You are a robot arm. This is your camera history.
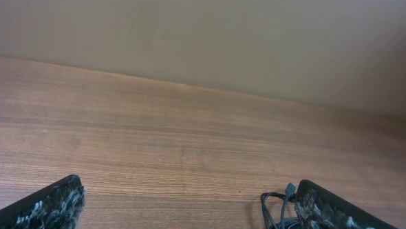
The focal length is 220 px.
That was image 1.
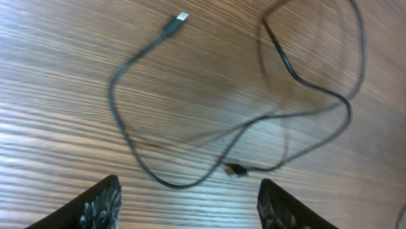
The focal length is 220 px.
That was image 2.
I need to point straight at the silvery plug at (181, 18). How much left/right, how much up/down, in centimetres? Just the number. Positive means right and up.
[-0.9, +5.8]
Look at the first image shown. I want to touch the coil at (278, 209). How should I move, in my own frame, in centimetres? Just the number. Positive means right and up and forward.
[+12.5, -19.9, +15.5]
